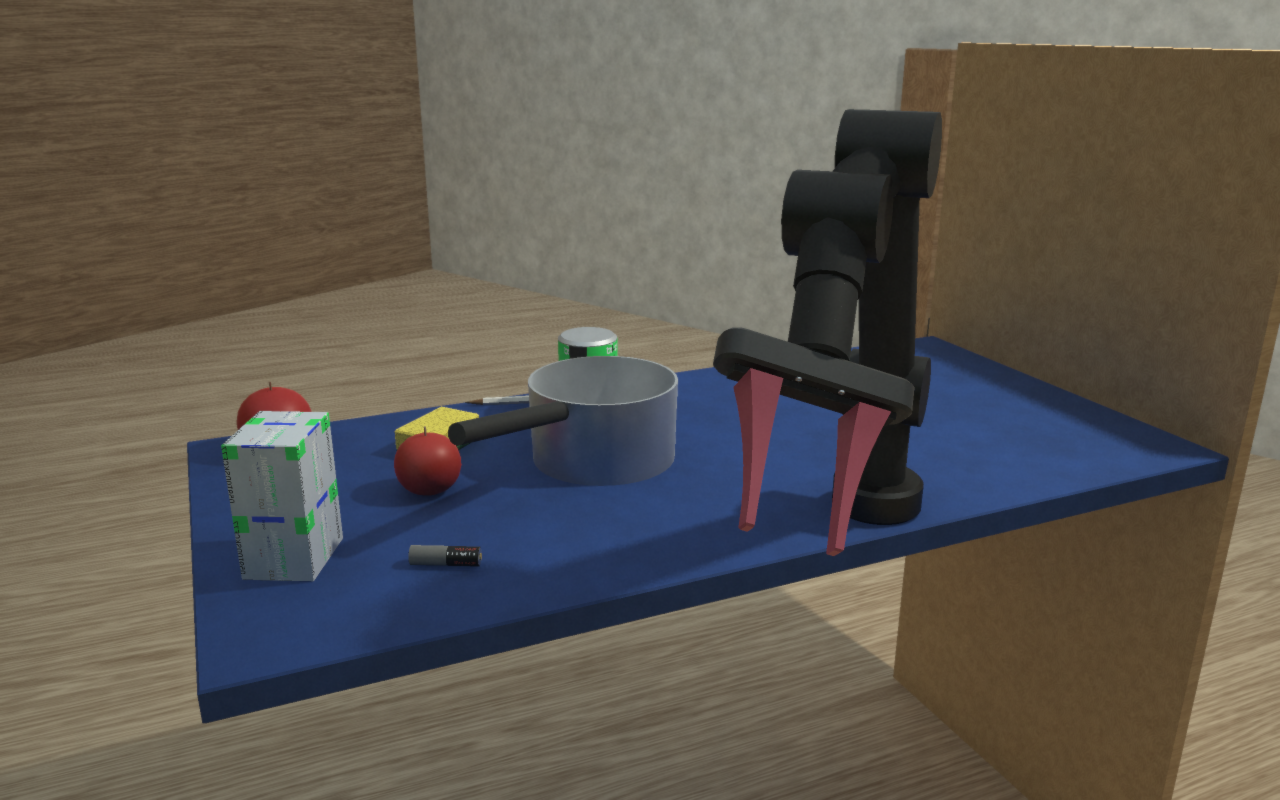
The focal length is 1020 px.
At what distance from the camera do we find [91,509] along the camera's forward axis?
99.61 inches

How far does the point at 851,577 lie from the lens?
2.22 meters

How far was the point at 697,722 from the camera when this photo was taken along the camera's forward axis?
1.76 meters

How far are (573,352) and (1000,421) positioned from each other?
547 millimetres

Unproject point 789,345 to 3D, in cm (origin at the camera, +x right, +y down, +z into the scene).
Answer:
(10.9, -4.0, 74.3)

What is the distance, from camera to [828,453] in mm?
1193

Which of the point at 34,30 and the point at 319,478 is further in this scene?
the point at 34,30

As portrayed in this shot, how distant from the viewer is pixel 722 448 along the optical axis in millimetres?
1207

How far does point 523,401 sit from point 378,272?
3.63 metres

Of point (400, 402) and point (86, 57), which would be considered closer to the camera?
point (400, 402)

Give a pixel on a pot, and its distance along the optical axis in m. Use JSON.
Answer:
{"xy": [592, 429], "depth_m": 1.086}

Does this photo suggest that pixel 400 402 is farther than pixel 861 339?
Yes

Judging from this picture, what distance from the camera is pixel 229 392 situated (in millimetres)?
3330

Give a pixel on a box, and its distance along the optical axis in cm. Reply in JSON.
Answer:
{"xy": [283, 495], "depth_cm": 89.0}

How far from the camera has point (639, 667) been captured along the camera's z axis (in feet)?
6.26

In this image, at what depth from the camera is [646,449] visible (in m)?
1.11

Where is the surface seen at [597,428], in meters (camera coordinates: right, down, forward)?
(-0.045, 0.030, 1.084)

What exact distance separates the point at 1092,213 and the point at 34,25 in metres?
3.55

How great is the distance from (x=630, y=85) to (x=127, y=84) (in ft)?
6.07
